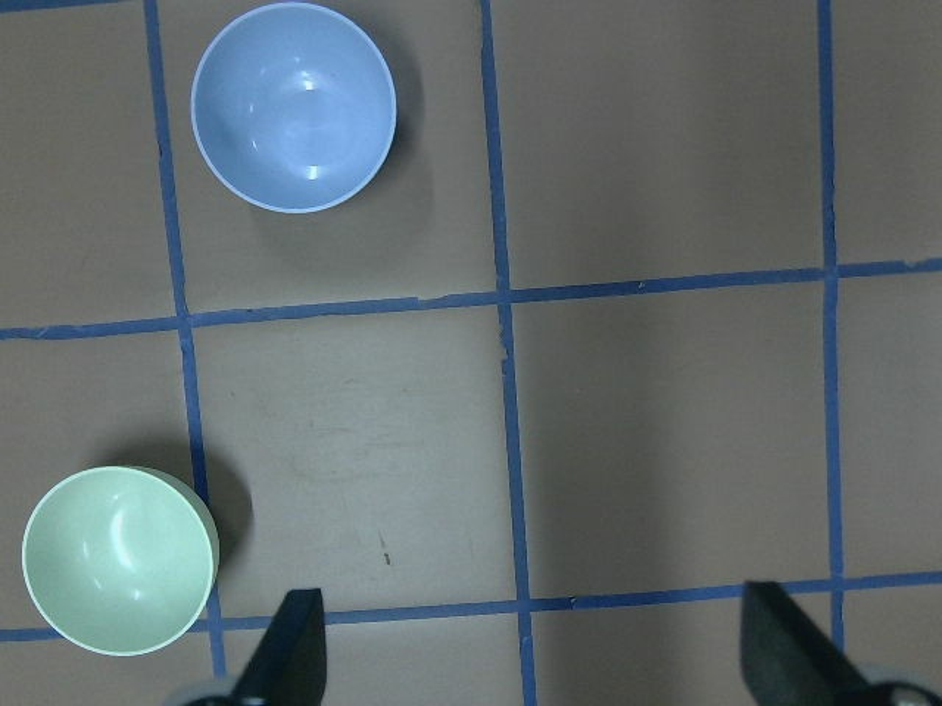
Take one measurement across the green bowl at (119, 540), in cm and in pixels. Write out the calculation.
True size ≈ 13.2 cm
Edges: (120, 466), (120, 655)
Size in pixels = 655 - 466 = 189 px
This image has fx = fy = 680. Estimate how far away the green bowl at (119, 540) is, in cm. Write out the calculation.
Depth = focal length × true size / size in pixels = 680 × 13.2 / 189 = 47.5 cm
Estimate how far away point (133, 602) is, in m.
0.514
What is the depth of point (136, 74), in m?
0.499
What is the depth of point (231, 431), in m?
0.522
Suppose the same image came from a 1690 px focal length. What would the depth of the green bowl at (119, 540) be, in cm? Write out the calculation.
Depth = focal length × true size / size in pixels = 1690 × 13.2 / 189 = 118.0 cm
